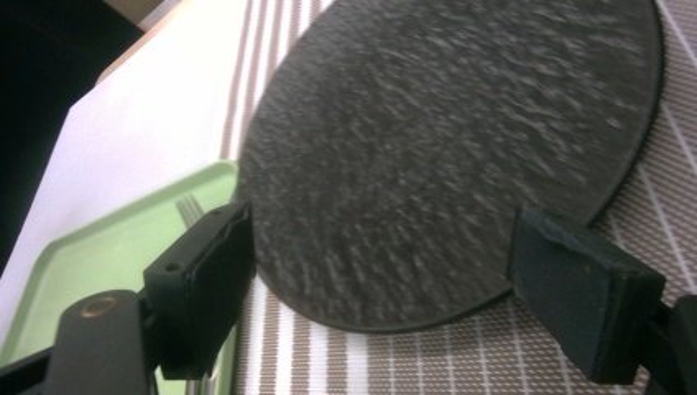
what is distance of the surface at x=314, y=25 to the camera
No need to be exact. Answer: 0.24 metres.
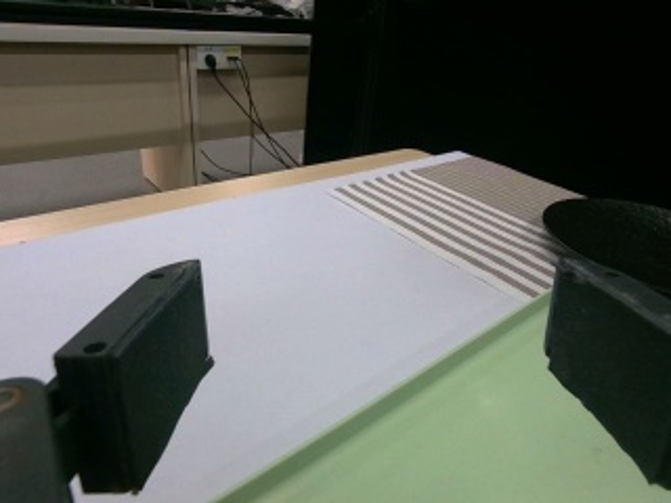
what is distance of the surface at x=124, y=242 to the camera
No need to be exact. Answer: 0.40 metres.
